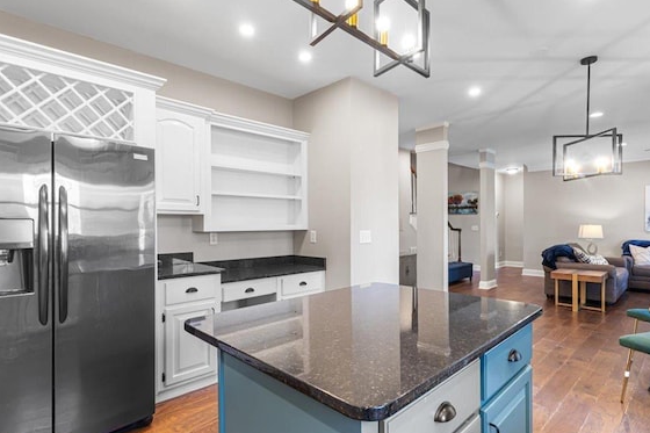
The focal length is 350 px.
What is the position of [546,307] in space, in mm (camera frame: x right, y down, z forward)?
(3508, 1439, 5624)

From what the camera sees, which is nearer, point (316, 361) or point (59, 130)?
point (316, 361)

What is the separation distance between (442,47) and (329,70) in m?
1.01

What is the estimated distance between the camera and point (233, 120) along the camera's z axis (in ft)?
10.9

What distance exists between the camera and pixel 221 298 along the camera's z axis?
2.87 m

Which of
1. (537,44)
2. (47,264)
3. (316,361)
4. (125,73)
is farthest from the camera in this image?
(537,44)

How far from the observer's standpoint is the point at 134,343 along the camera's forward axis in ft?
7.28

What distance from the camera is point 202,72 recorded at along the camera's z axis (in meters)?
3.33

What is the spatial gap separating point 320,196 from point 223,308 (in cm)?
147

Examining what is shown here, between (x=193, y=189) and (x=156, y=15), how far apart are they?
130 centimetres

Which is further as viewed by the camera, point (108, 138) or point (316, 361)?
point (108, 138)

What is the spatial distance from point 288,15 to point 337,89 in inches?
47.2

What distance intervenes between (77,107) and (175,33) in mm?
938

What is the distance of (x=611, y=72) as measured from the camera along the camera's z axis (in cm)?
340

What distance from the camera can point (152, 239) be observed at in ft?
7.57

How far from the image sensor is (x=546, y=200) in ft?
28.1

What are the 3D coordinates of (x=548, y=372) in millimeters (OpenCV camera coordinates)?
(1990, 1388, 3160)

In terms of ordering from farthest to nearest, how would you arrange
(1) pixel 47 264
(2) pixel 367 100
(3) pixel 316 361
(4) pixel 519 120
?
(4) pixel 519 120
(2) pixel 367 100
(1) pixel 47 264
(3) pixel 316 361

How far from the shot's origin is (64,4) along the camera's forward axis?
2.30 meters

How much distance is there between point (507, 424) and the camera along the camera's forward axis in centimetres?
132

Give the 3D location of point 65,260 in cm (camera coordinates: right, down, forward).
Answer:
(-145, 25, 196)

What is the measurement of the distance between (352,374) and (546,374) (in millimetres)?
3056
